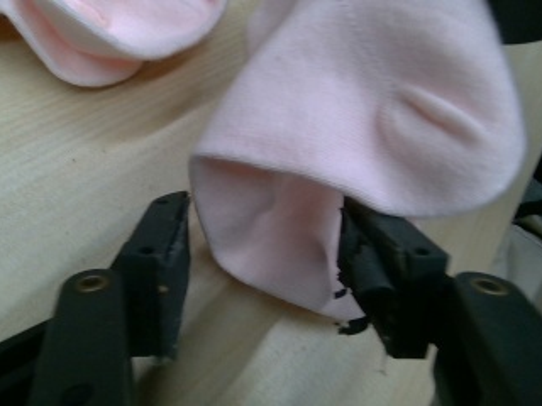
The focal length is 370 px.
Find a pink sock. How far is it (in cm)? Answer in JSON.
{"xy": [370, 112], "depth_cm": 7.4}
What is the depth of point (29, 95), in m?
0.117
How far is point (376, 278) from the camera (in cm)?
7.3
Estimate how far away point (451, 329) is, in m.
0.064
